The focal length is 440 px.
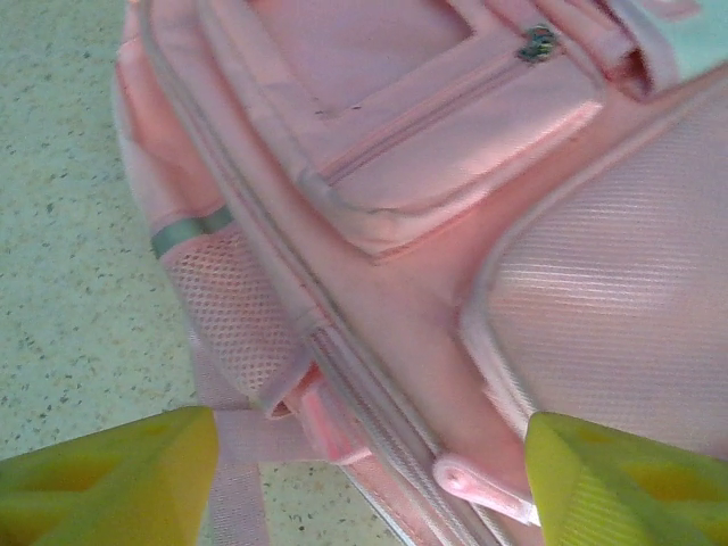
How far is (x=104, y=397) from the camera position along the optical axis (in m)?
0.23

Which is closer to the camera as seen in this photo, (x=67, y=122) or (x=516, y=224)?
(x=516, y=224)

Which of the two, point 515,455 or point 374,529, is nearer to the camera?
point 515,455

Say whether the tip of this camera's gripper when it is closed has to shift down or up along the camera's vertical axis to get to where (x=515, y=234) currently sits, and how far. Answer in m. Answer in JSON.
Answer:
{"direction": "up", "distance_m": 0.047}

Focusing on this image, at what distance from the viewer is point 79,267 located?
0.805 feet

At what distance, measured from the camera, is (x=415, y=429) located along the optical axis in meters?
0.14

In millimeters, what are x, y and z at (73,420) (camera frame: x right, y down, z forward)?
(-150, 76, 225)

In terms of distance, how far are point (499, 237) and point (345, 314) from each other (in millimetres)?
58

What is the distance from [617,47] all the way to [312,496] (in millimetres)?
234

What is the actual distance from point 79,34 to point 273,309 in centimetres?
25.1

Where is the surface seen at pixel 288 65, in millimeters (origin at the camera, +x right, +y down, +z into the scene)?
(-29, -80, 171)

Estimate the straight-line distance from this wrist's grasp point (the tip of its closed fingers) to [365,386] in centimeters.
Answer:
4.9

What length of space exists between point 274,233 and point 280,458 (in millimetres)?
121

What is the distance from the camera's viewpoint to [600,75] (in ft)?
0.52

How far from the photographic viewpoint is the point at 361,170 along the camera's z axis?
0.492 ft

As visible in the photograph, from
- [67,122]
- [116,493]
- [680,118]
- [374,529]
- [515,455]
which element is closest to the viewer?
[116,493]

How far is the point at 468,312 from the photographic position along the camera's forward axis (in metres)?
0.14

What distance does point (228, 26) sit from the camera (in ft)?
0.58

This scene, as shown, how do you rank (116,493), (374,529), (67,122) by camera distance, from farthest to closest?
1. (67,122)
2. (374,529)
3. (116,493)

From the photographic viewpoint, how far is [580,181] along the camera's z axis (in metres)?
0.15

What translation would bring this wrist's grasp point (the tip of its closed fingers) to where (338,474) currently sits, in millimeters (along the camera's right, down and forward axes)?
(-14, 67, 127)

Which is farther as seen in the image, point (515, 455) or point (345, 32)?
point (345, 32)

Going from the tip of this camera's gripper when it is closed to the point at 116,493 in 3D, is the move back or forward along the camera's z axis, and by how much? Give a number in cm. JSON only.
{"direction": "back", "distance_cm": 3.3}

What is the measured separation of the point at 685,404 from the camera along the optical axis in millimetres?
128

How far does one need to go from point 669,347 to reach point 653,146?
73mm

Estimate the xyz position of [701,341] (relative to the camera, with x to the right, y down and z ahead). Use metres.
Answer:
(0.104, 0.021, 0.135)

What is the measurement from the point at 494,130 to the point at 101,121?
24.0 cm
